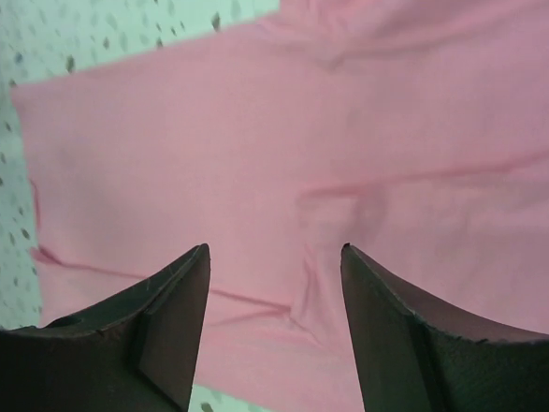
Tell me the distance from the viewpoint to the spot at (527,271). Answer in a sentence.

Measured from the camera, the spot at (527,271) is 22.6 cm away.

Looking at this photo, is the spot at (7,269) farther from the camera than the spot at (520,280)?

yep

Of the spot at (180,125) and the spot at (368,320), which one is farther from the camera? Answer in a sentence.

Comparing how far the spot at (368,320) and the spot at (180,125) are from the camera, the farther is the spot at (180,125).

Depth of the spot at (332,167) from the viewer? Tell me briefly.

The depth of the spot at (332,167) is 28.1 cm.

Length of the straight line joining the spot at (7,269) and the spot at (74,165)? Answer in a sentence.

A straight line from the spot at (7,269) to the spot at (74,165) would be 26.1 cm long.

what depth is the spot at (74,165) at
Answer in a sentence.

The picture puts the spot at (74,165) at a depth of 44.3 cm.

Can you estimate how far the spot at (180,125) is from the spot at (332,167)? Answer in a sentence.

The distance from the spot at (332,167) to the spot at (180,125) is 15.7 cm.

